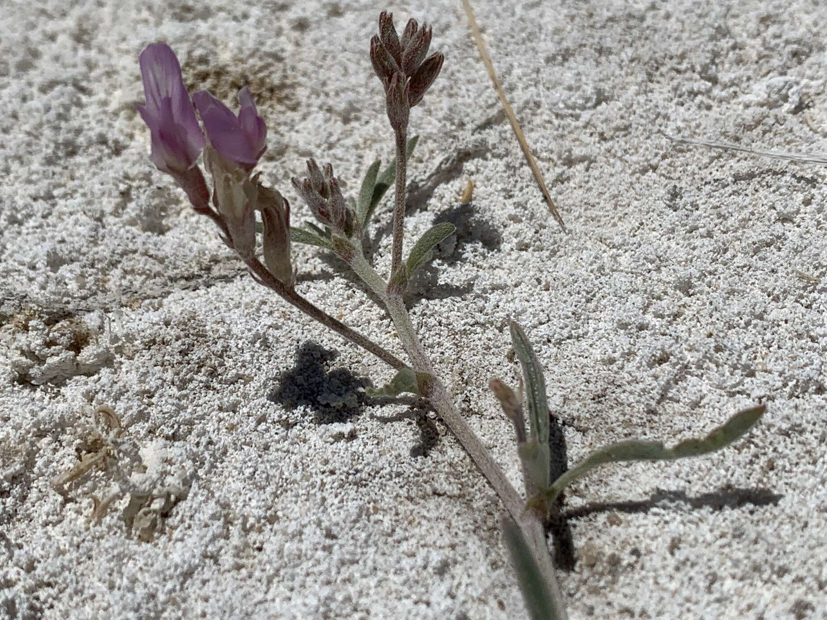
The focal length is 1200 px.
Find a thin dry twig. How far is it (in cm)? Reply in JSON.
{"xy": [500, 90], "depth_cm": 12.9}
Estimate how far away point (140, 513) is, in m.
0.104
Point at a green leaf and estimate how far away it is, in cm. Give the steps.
Location: (660, 450)
Edge pixels: (549, 488), (766, 408)
Span in the image = √((766 - 549)² + (488 - 408)²) = 231 px
Real span ≈ 1.8 cm
Distance = focal length · real span / span in the image = 1200 · 1.8 / 231 = 9.4 cm
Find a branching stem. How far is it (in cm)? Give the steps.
Location: (310, 307)
Edge pixels: (201, 213), (398, 369)
Span in the image = √((398 - 201)² + (369 - 213)²) = 251 px
Real span ≈ 2.2 cm
Distance = focal length · real span / span in the image = 1200 · 2.2 / 251 = 10.5 cm
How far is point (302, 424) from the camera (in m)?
0.109
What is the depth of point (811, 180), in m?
0.115
